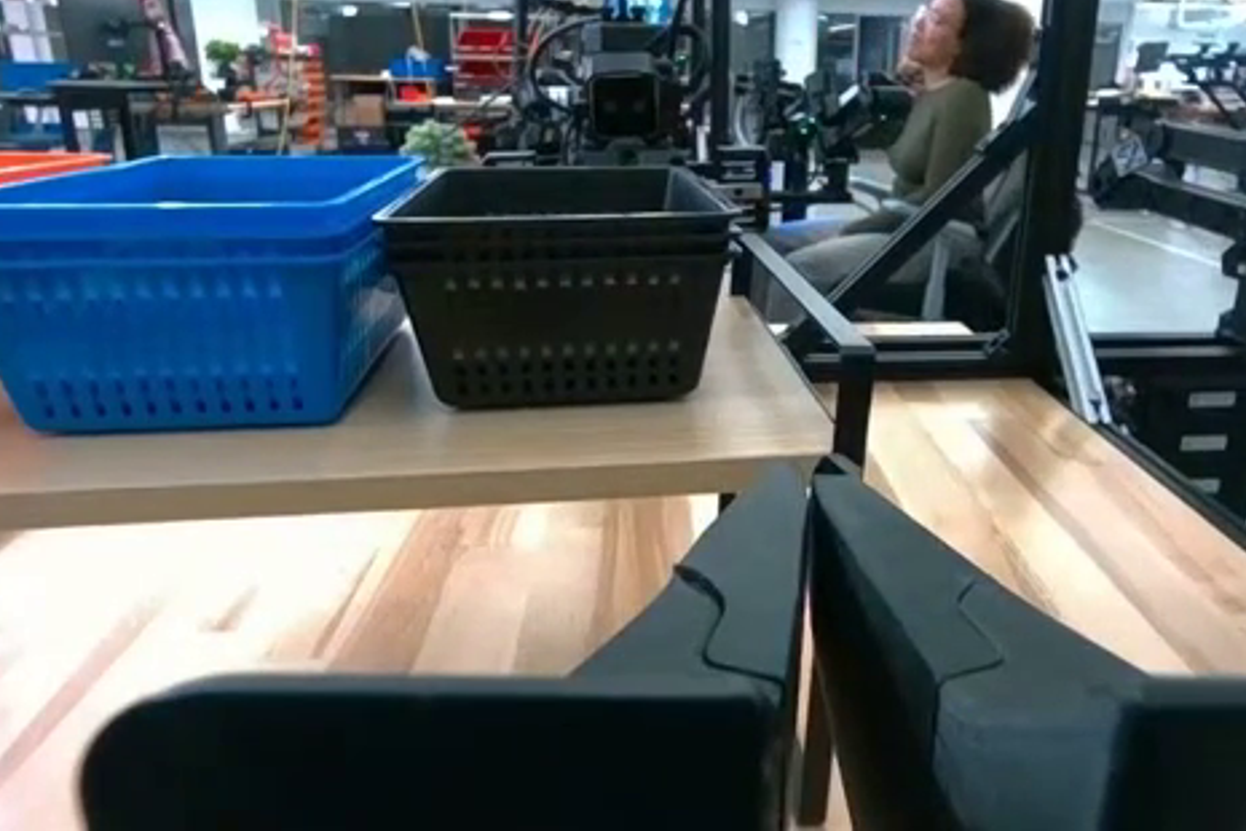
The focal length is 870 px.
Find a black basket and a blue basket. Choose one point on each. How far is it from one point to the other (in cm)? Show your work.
Black basket: at (561, 285), depth ≈ 27.5 cm
Blue basket: at (204, 320), depth ≈ 26.0 cm
Difference in the image plane ≈ 10.6 cm
Depth difference = 27.5 − 26.0 = 1.5 cm
Total distance = √(difference in the image plane² + depth difference²) = √(10.6² + 1.5²) = 10.7 cm
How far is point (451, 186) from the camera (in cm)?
38.7
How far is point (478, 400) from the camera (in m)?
0.30
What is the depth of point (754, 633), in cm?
6.2
